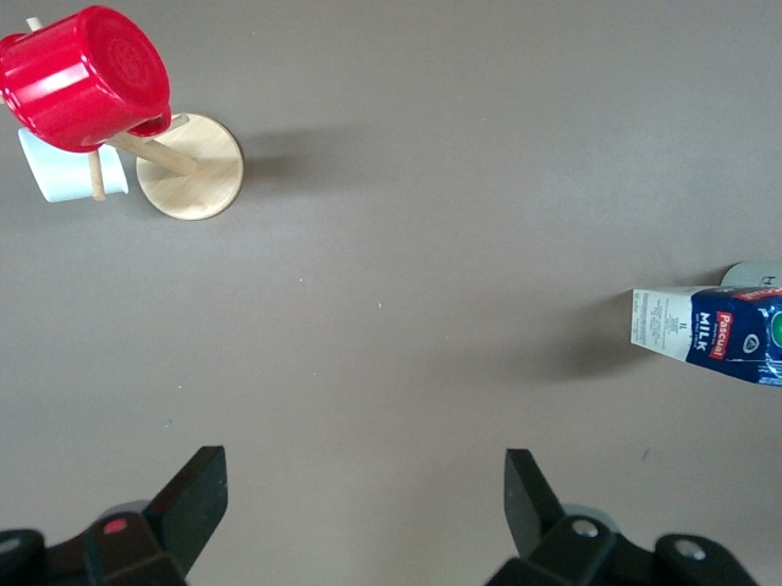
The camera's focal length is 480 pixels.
Input: left or right to line up w/ the cup at (61, 171)?
Output: Confirmed: left.
Input: How far do you have to raise or lower the gripper, in its own frame, to point straight at the cup at (61, 171)?
Output: Target offset 151 millimeters up.
Input: Along the direction of approach, how far does the cup at (61, 171) lie ahead of the tips?
Output: Something like 260 millimeters.
